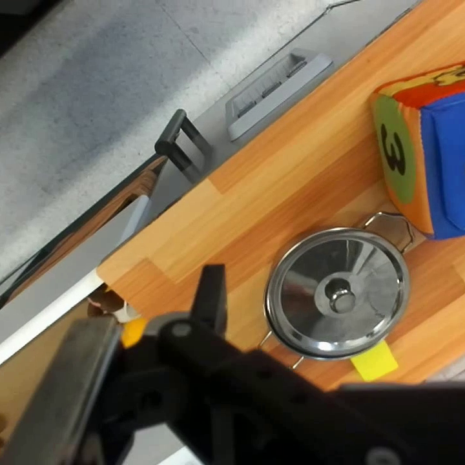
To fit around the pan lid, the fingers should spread 99 mm.
